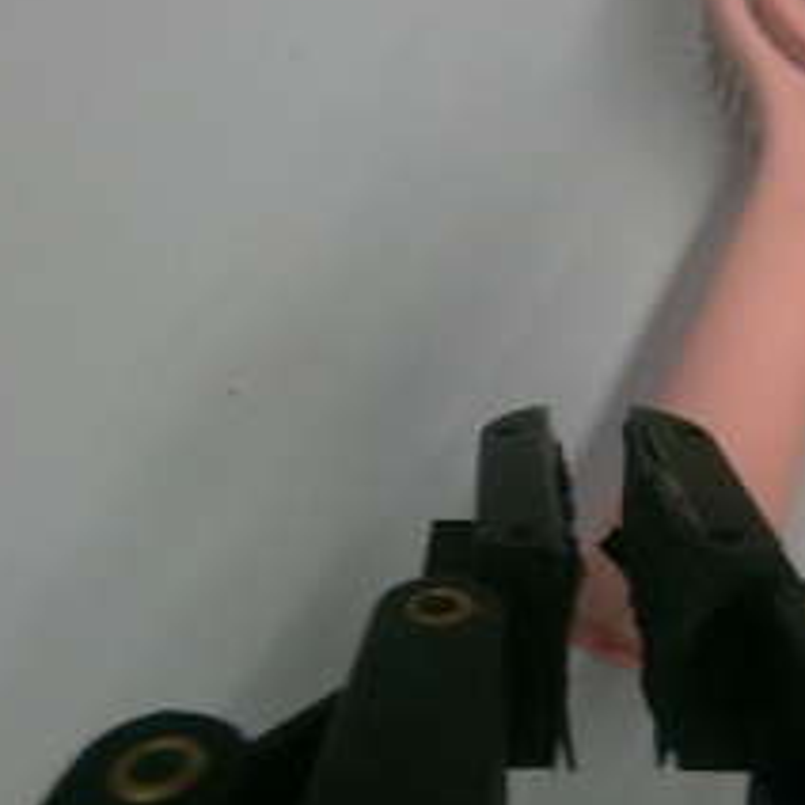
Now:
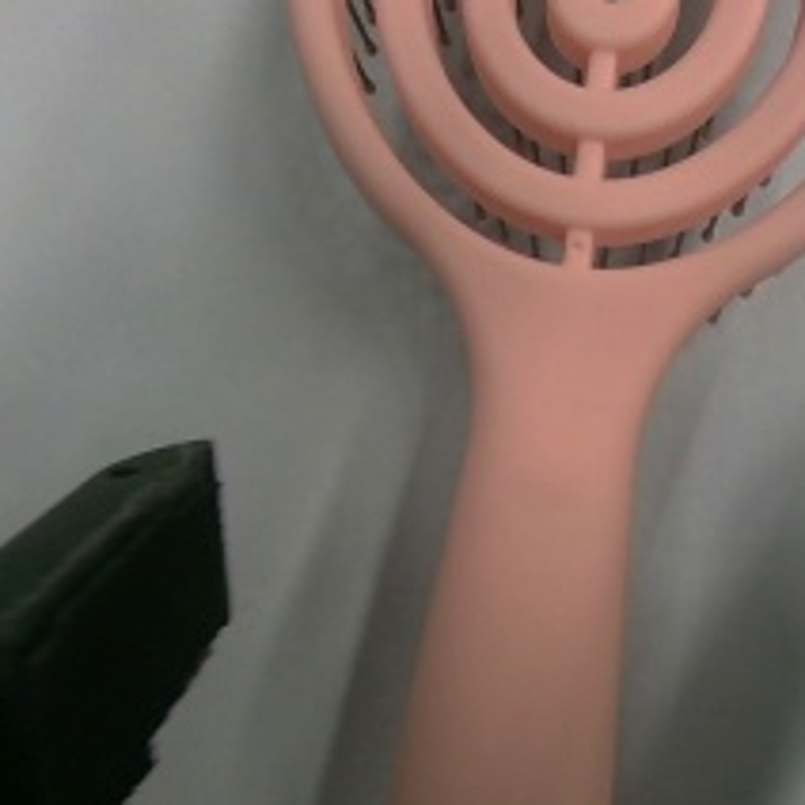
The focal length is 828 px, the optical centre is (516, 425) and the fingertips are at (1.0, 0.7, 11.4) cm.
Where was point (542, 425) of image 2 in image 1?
out of view
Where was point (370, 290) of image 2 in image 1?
[680, 130]
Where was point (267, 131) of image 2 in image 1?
[628, 20]
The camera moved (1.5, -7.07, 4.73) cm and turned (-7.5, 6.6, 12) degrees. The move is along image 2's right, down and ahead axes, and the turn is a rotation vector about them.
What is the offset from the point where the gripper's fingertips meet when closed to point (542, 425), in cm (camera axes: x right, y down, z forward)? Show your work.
In image 1: out of view, so can't triangulate
Depth ~ 9.5 cm
Right of the camera = (x - centre x) * depth / focal length = (542 - 516) * 9.5 / 828 = 0.3 cm
Down from the camera = (y - centre y) * depth / focal length = (425 - 425) * 9.5 / 828 = 0.0 cm
From the fingertips = (right, down, depth) - fingertips = (0.3, 0.0, 9.5) - (1.0, 0.7, 11.4) = (-0.7, -0.7, -1.9) cm
Between the fingers? maybe
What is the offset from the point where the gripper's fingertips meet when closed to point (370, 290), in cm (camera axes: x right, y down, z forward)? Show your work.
In image 1: (680, 130)
Lens distortion: small
Corrected for the turn = (680, 130) rotated by (7.5, -6.6, -12) degrees = (511, -13)
Shift in y = -13 - 290 = -303 px
Pixels from centre = -13 - 425 = -438 px
Depth = (focal length * move down - pixels from centre * move ahead) / shift = (828 * (-7.07) - (-438) * 4.73) / (-303) = (-5853.96 - (-2071.74)) / (-303) = -3782.22 / (-303) = 12.5 cm
Right of the camera = (x - centre x) * depth / focal length = (370 - 516) * 12.5 / 828 = -2.2 cm
Down from the camera = (y - centre y) * depth / focal length = (290 - 425) * 12.5 / 828 = -2.0 cm
From the fingertips = (right, down, depth) - fingertips = (-2.2, -2.0, 12.5) - (1.0, 0.7, 11.4) = (-3.2, -2.7, 1.1) cm
Between the fingers? no
